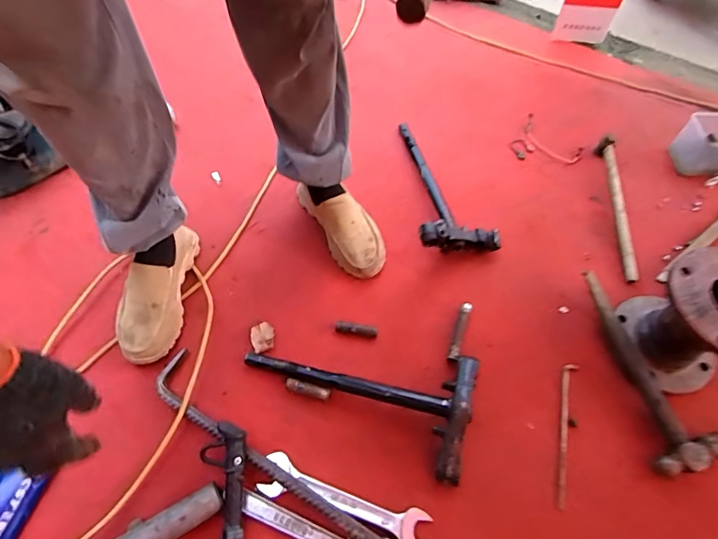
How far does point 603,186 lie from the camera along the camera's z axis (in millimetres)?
982

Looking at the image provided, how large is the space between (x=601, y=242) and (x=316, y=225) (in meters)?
0.623

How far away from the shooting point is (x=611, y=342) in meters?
0.756

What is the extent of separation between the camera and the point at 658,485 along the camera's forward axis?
2.119ft

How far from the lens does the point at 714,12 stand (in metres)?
1.542

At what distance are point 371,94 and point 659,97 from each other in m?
0.823

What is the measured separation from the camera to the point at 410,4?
600 mm

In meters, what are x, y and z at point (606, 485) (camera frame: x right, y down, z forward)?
(0.396, 0.344, 0.655)

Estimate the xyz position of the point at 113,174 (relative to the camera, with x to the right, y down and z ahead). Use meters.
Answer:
(-0.360, -0.140, 0.670)

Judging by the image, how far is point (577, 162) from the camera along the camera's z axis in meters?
1.055

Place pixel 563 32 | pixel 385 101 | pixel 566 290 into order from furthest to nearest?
pixel 563 32
pixel 385 101
pixel 566 290

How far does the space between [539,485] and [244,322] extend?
1.919 ft

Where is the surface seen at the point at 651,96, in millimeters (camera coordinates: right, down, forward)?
(841, -497, 1172)

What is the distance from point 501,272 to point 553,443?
13.30 inches

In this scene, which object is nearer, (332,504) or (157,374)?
(332,504)

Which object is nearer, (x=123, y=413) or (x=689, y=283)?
(x=689, y=283)

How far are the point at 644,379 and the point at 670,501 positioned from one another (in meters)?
0.189

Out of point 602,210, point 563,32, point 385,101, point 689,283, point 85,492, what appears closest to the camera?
point 689,283

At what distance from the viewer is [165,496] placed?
68.9 centimetres

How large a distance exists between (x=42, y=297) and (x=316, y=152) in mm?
655

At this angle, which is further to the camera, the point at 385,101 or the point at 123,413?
the point at 385,101

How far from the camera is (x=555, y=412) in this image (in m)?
0.720

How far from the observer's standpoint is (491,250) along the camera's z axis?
87.0 cm
